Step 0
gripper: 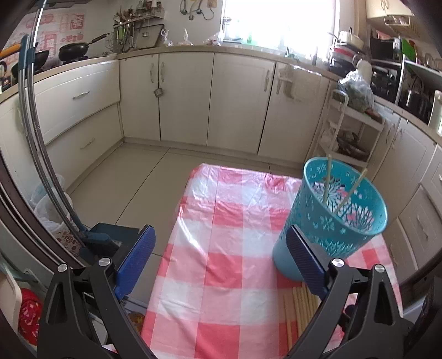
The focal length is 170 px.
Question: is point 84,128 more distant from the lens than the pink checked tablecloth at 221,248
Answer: yes

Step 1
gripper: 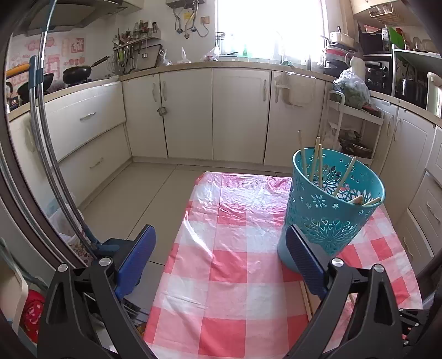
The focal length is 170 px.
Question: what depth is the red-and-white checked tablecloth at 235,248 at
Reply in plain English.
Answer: It's about 0.259 metres away.

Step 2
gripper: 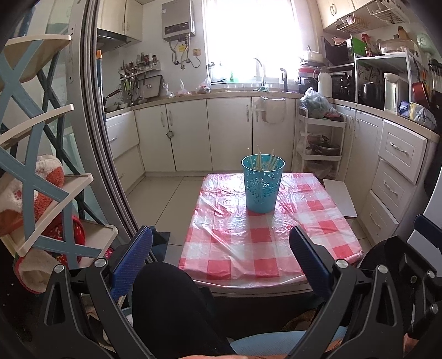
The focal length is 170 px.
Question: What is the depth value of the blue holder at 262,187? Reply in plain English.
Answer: The camera is 0.473 metres from the blue holder at 262,187.

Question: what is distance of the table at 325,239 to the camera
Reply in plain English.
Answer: Around 0.386 metres.

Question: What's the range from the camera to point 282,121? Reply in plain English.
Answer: About 1.286 metres.

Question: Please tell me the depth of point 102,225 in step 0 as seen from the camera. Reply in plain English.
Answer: I'd say 0.679 metres.

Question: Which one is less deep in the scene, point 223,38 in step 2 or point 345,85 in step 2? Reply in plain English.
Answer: Point 345,85 in step 2 is nearer the lens.

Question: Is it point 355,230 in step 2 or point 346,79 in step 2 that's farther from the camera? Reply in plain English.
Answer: That would be point 346,79 in step 2.

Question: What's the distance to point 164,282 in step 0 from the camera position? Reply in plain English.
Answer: Approximately 0.196 metres.

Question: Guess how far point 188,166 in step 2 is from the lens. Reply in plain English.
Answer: 1.622 metres or so.

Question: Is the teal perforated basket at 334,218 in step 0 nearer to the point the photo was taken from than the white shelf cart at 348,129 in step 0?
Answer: yes

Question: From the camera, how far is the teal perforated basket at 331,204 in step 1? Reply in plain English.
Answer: About 0.130 metres.

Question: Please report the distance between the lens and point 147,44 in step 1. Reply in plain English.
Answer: It's roughly 1.175 metres from the lens.

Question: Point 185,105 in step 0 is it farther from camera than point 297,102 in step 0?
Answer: yes

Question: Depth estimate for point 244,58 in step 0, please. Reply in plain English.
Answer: The depth is 0.812 metres.

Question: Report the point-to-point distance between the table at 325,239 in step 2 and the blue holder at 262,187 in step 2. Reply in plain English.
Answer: roughly 0.244 metres

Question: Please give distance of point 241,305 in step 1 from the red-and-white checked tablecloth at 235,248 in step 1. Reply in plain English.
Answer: That's roughly 0.098 metres.

